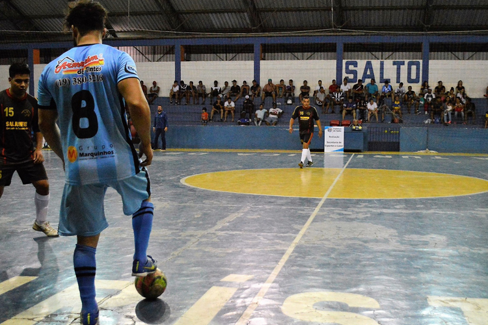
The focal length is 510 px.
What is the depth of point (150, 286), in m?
3.94
